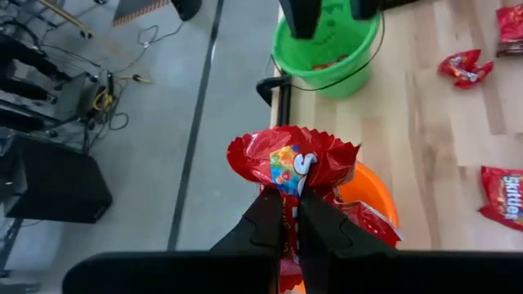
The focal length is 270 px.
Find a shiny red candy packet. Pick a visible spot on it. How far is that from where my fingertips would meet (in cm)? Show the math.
Where the fingertips would meet: pixel (288, 195), depth ≈ 11.0 cm
Shiny red candy packet: pixel (502, 180), depth ≈ 34.3 cm
Ahead = object depth - fingertip depth = 34.3 - 11.0 = 23.3 cm
Right of the fingertips ≈ 30.2 cm
Down from the fingertips ≈ 2.1 cm
Distance = √(ahead² + right² + down²) = √(23.3² + 30.2² + 2.1²) = 38.2 cm
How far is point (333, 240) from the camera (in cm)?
6.3
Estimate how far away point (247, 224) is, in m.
0.071
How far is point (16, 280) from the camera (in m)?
2.324
